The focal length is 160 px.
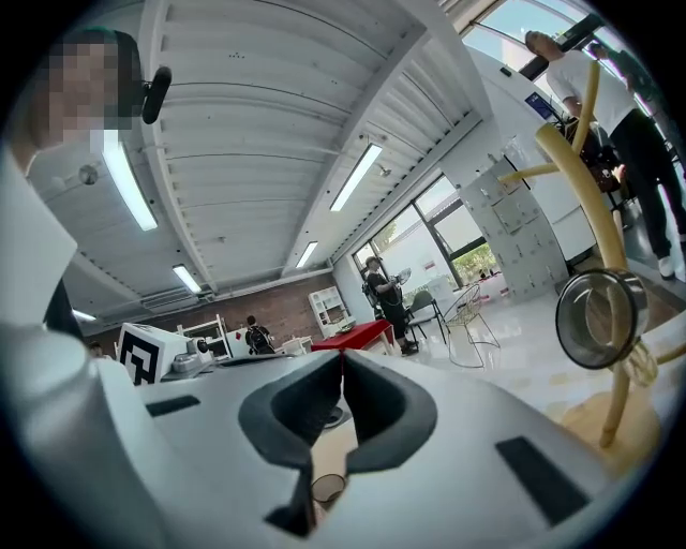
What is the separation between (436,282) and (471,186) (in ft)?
5.560

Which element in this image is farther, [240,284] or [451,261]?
[240,284]

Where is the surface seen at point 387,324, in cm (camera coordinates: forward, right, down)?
(163.7, 48.7, 55.4)

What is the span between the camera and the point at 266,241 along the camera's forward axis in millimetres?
3142

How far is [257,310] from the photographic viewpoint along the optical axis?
4327 millimetres

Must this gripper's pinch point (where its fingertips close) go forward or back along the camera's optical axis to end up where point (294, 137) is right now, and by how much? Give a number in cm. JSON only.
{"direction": "forward", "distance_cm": 135.6}

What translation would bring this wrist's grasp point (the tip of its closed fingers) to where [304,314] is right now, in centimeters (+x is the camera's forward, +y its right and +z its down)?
(474.2, -112.4, 126.2)

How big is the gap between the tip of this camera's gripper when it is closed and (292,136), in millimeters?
2117

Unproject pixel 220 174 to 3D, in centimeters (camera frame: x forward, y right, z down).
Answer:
(143.5, -139.6, -113.0)

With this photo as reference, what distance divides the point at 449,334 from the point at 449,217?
2.226m

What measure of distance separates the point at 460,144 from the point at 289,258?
4.294 m

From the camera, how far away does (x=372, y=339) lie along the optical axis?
4.847ft

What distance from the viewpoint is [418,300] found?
8.067ft

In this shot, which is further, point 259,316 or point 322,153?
point 259,316

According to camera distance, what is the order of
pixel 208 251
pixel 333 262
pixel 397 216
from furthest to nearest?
pixel 333 262 → pixel 397 216 → pixel 208 251

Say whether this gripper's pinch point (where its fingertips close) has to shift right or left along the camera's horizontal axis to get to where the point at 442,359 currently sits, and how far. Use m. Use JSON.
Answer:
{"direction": "right", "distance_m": 1.213}

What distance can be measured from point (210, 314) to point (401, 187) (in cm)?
572.5

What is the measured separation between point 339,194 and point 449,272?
269.9 centimetres

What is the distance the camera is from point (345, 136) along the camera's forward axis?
1541mm

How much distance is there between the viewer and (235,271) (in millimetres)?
3665

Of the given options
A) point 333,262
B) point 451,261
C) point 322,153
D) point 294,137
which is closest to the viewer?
point 294,137

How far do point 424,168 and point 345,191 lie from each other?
5.858ft

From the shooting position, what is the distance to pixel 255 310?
430.1 centimetres

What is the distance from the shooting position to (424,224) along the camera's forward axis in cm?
320.8

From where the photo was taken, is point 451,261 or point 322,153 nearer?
point 322,153

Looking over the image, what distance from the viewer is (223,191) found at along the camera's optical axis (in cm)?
166.0

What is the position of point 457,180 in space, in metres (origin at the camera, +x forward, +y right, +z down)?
(2.294, 2.059, -1.632)
